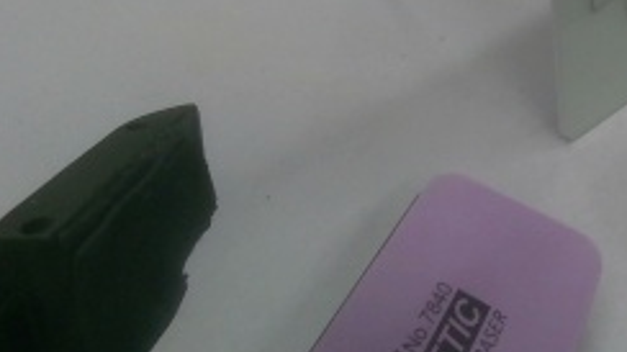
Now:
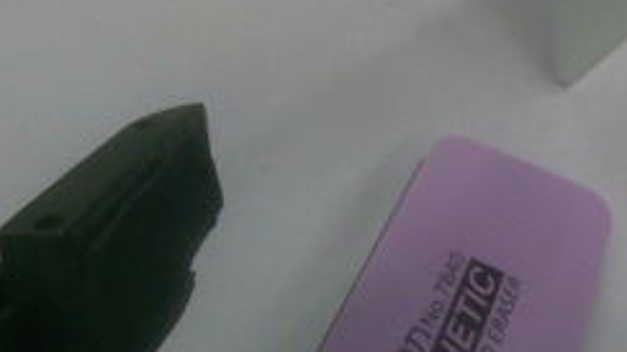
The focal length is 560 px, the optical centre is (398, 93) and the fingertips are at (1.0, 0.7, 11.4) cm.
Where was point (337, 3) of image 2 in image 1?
[353, 52]
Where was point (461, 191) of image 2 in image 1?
[453, 225]
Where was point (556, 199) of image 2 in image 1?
[547, 239]
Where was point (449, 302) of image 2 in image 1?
[433, 330]
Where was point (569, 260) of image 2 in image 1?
[556, 300]
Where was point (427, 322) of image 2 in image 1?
[409, 348]
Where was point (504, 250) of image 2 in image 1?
[492, 285]
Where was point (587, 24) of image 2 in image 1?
[589, 82]
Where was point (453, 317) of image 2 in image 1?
[435, 345]
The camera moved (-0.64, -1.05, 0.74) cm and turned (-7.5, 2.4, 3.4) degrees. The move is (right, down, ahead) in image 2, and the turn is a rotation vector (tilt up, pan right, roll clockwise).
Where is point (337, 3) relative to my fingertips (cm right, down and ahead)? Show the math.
In image 1: (353, 52)
Lens distortion: small
Corrected for the turn = (353, 52) rotated by (7.5, -2.4, -3.4) degrees = (324, -20)
Disparity in y = -20 - 3 = -23 px
Pixels from centre = -20 - 93 = -113 px
Depth = (focal length * move down - pixels from centre * move ahead) / disparity = (560 * (-1.05) - (-113) * 0.74) / (-23) = (-588 - (-83.62)) / (-23) = -504.38 / (-23) = 21.9 cm
Right of the camera = (x - centre x) * depth / focal length = (337 - 398) * 21.9 / 560 = -2.4 cm
Down from the camera = (y - centre y) * depth / focal length = (3 - 93) * 21.9 / 560 = -3.5 cm
From the fingertips = (right, down, depth) - fingertips = (-2.4, -3.5, 21.9) - (1.0, 0.7, 11.4) = (-3.4, -4.2, 10.5) cm
If I closed now, would that point be between the fingertips? no
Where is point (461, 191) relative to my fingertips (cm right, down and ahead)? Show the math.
In image 1: (453, 225)
Lens distortion: small
Corrected for the turn = (453, 225) rotated by (7.5, -2.4, -3.4) degrees = (434, 147)
Disparity in y = 147 - 191 = -44 px
Pixels from centre = 147 - 93 = 54 px
Depth = (focal length * move down - pixels from centre * move ahead) / disparity = (560 * (-1.05) - 54 * 0.74) / (-44) = (-588 - 39.96) / (-44) = -627.96 / (-44) = 14.3 cm
Right of the camera = (x - centre x) * depth / focal length = (461 - 398) * 14.3 / 560 = 1.6 cm
Down from the camera = (y - centre y) * depth / focal length = (191 - 93) * 14.3 / 560 = 2.5 cm
From the fingertips = (right, down, depth) - fingertips = (1.6, 2.5, 14.3) - (1.0, 0.7, 11.4) = (0.6, 1.8, 2.9) cm
If I closed now, would that point be between the fingertips? no
